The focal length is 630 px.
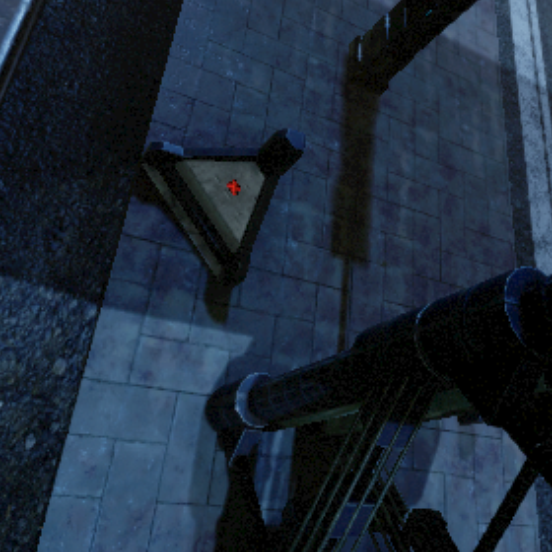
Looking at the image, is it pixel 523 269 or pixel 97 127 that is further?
pixel 97 127

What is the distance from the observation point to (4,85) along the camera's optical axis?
681cm

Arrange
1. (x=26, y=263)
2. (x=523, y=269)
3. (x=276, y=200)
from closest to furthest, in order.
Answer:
(x=523, y=269), (x=26, y=263), (x=276, y=200)

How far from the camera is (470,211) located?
808 centimetres

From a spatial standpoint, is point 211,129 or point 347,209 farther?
point 347,209

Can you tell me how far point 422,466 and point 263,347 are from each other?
2091 millimetres

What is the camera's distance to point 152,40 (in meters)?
7.04

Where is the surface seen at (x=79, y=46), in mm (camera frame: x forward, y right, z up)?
(7267, -2204, 2661)

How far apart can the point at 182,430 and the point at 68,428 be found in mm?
884

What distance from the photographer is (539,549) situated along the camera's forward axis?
7102 mm

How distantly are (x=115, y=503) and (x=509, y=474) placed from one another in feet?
13.8

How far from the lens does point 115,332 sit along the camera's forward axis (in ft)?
19.0

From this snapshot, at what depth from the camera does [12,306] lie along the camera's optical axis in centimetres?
624

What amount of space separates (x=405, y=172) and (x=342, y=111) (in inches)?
43.9

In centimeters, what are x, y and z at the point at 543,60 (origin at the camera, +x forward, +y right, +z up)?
(996, 464, 375)

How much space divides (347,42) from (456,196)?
251cm

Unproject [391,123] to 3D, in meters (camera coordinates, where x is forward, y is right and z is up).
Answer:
(7.88, 1.51, 2.01)

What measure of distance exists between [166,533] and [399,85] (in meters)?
5.76

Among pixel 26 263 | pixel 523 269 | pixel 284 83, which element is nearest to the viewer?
pixel 523 269

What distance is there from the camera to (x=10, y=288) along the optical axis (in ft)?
20.7

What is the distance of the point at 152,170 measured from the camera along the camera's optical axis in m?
6.25

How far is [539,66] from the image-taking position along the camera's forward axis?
9847 mm

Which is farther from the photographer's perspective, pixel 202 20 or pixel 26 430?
pixel 202 20
